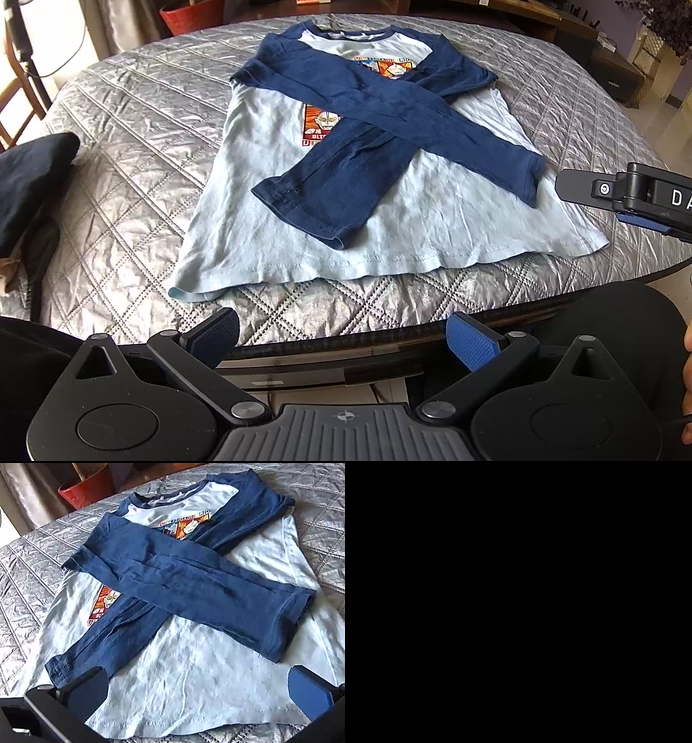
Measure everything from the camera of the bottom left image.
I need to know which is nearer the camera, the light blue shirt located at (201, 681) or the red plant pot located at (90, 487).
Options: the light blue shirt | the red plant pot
the light blue shirt
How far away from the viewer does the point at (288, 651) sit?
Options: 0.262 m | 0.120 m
0.262 m
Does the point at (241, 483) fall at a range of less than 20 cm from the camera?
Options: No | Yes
No
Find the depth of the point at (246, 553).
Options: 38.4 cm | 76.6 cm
38.4 cm
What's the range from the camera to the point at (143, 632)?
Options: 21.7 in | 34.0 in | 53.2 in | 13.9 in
13.9 in
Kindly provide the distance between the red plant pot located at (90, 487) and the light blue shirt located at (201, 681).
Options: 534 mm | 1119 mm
1119 mm
